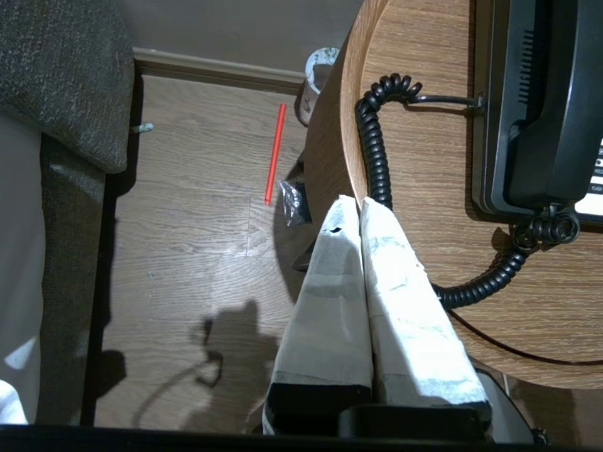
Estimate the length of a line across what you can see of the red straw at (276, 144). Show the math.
True size ~ 23.8 cm
Edge pixels: (266, 204), (283, 103)
Apparent size = sqrt((283 - 266)**2 + (204 - 103)**2) = 102 px
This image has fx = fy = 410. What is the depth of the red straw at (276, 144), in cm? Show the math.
Depth = focal length * true size / apparent size = 410 * 23.8 / 102 = 95.7 cm
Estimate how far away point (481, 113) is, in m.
0.315
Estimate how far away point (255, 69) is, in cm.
84.5
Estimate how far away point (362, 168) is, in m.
0.293
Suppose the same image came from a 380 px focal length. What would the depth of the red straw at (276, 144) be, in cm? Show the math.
Depth = focal length * true size / apparent size = 380 * 23.8 / 102 = 88.7 cm
